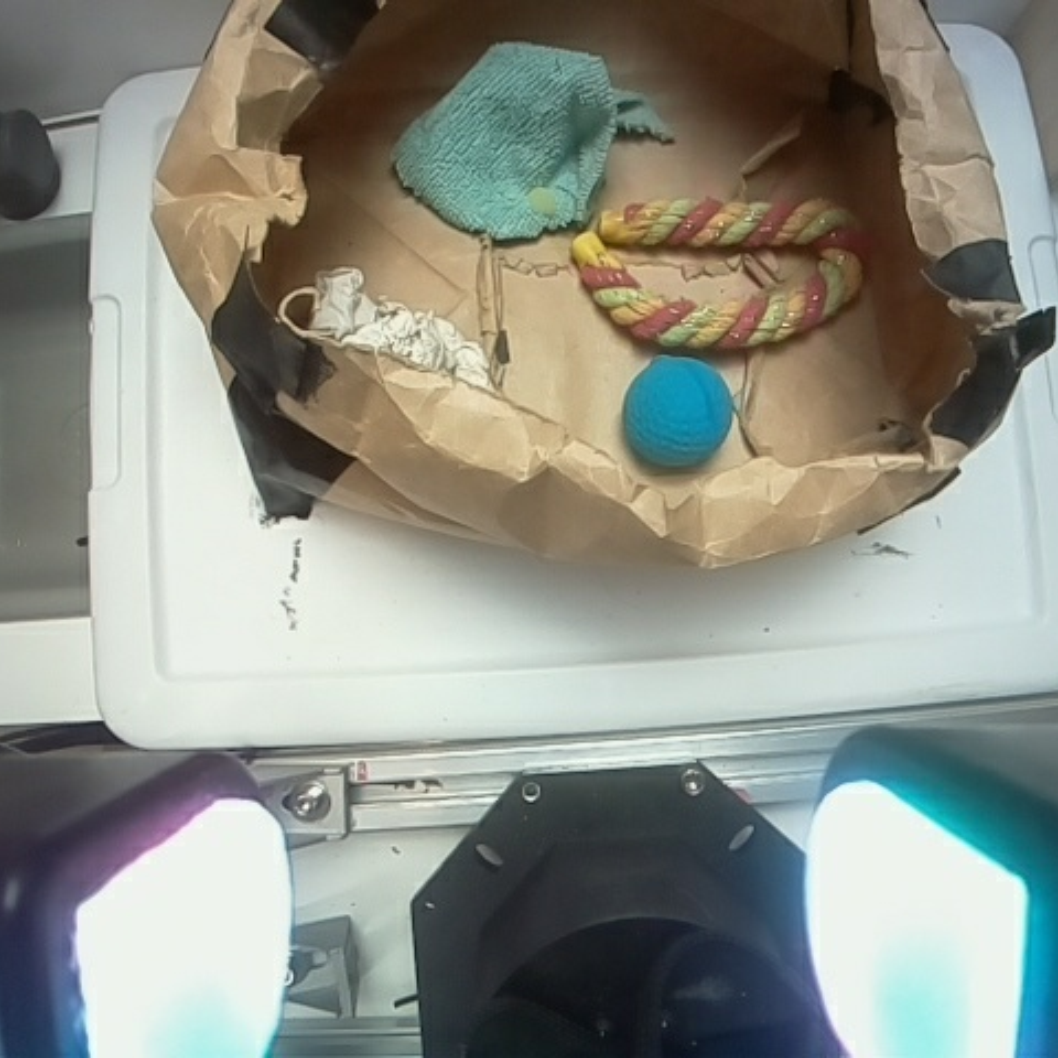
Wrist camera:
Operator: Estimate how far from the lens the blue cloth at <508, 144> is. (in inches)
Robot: Around 10.9 inches.
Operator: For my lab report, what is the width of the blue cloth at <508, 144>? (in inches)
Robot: It measures about 3.2 inches.
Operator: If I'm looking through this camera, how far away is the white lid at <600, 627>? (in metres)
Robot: I'd estimate 0.281 metres.
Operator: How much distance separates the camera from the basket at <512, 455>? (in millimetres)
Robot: Estimated at 182 millimetres.
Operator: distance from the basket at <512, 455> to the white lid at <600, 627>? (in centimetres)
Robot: Approximately 11.8 centimetres.
